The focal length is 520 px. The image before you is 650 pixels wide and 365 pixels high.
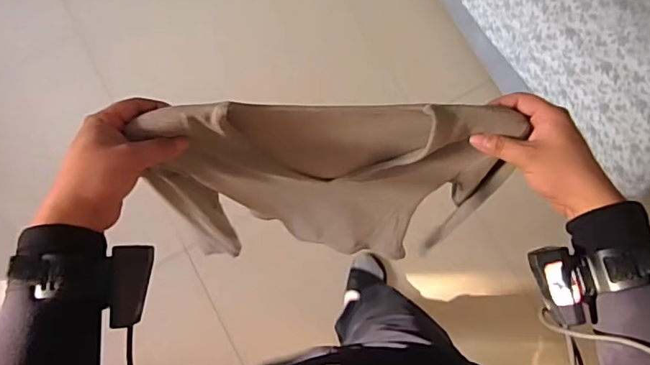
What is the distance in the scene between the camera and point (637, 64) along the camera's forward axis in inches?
42.82

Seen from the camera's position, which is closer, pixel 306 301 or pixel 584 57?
pixel 584 57

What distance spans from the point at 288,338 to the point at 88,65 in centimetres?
103.6

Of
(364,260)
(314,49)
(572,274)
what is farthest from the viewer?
(314,49)

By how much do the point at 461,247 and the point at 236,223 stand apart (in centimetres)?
63.9

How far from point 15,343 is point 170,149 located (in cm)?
20.0

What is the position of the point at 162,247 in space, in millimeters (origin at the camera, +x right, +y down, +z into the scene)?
(-468, 187, 1510)

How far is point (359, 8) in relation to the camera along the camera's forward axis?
188.3 centimetres

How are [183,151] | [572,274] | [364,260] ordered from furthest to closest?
[364,260], [183,151], [572,274]

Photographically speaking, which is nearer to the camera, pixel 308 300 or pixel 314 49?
pixel 308 300

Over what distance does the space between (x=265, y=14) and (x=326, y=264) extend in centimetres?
93.5

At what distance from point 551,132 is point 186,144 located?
346 millimetres

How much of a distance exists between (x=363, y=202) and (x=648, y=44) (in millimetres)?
807

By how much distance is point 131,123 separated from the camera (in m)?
0.495

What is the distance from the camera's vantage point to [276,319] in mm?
1527

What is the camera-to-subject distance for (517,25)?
122.6 cm

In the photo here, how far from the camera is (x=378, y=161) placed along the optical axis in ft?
1.903

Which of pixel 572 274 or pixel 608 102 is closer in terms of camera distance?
pixel 572 274

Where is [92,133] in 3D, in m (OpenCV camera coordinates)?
(-0.209, -0.044, 0.470)

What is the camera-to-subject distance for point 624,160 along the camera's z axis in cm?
113.9

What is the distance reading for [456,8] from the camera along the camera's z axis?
4.847ft

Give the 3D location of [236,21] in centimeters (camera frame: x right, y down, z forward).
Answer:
(-31.7, -57.5, 186.0)

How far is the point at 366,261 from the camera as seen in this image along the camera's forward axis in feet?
4.699
